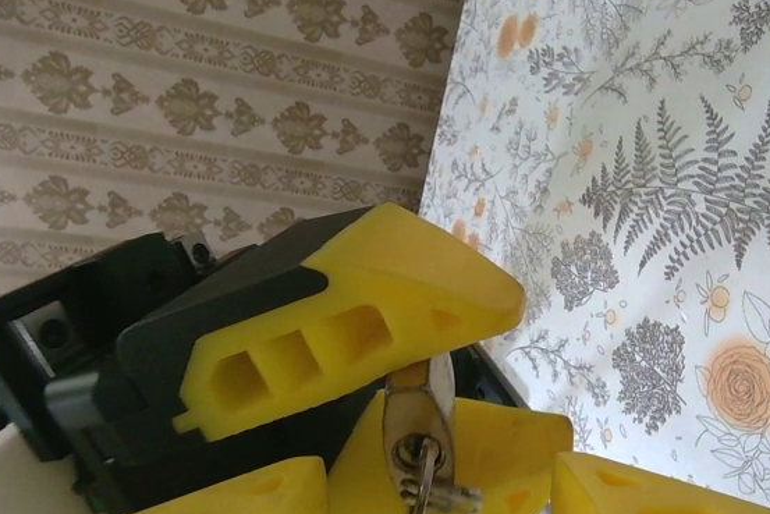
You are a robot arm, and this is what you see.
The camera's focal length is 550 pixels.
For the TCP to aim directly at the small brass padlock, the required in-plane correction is 4 mm to the left and 10 mm up.
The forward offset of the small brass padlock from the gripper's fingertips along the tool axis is 6 mm.
